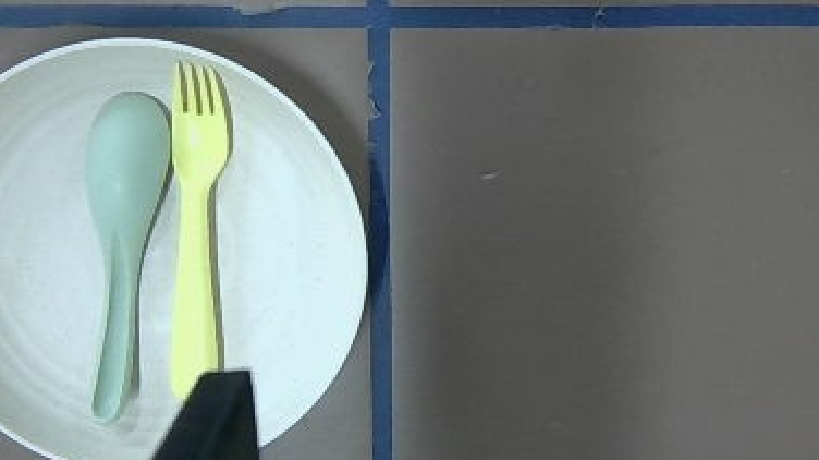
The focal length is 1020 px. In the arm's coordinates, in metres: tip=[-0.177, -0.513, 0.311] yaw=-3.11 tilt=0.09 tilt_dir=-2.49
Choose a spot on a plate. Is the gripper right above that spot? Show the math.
Plate: at (290, 262)
Where the gripper would land: (477, 130)
Error right in the picture ≈ -0.087 m
Error up in the picture ≈ -0.059 m
Picture right, in the arm's axes = (cos(yaw), sin(yaw)) = (cos(-3.11), sin(-3.11)) = (-1.000, -0.032)
Picture up, in the arm's axes = (-sin(yaw), cos(yaw)) = (0.032, -1.000)
Move = error right × picture right + error up × picture up = -0.087 × (-1.000, -0.032) + (-0.059) × (0.032, -1.000) = (0.085, 0.062) m
Goal = tip + move = (-0.177, -0.513) + (0.085, 0.062) = (-0.092, -0.451) m
Distance to move = √(0.085² + 0.062²) = 0.105 m
Lined up (within 0.02 m)? 0.105 ≥ 0.02, so no
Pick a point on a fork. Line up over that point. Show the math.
Fork: at (197, 253)
Where the gripper would land: (477, 130)
Error right in the picture ≈ -0.127 m
Error up in the picture ≈ -0.051 m
Picture right, in the arm's axes = (cos(yaw), sin(yaw)) = (cos(-3.11), sin(-3.11)) = (-1.000, -0.032)
Picture up, in the arm's axes = (-sin(yaw), cos(yaw)) = (0.032, -1.000)
Move = error right × picture right + error up × picture up = -0.127 × (-1.000, -0.032) + (-0.051) × (0.032, -1.000) = (0.125, 0.055) m
Goal = tip + move = (-0.177, -0.513) + (0.125, 0.055) = (-0.052, -0.458) m
Distance to move = √(0.125² + 0.055²) = 0.137 m
Lined up to begin with (within 0.02 m)? 0.137 ≥ 0.02, so no
